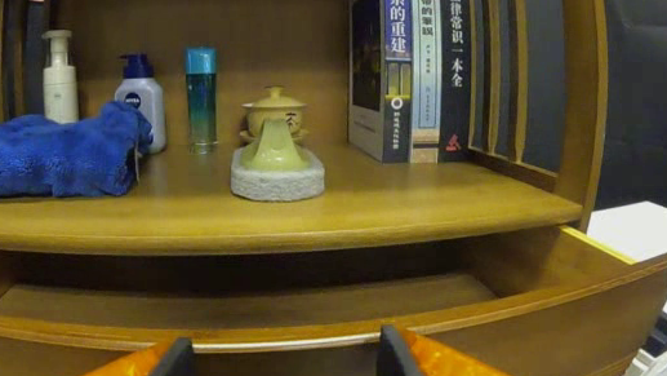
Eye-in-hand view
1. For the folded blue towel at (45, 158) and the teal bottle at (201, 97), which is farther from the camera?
the teal bottle
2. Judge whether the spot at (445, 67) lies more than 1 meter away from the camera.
no
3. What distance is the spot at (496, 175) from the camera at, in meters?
0.408 meters
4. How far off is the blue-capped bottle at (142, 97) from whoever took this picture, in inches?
18.1 inches
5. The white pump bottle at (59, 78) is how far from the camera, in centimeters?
42.5 centimeters
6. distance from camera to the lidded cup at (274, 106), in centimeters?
48.2 centimeters
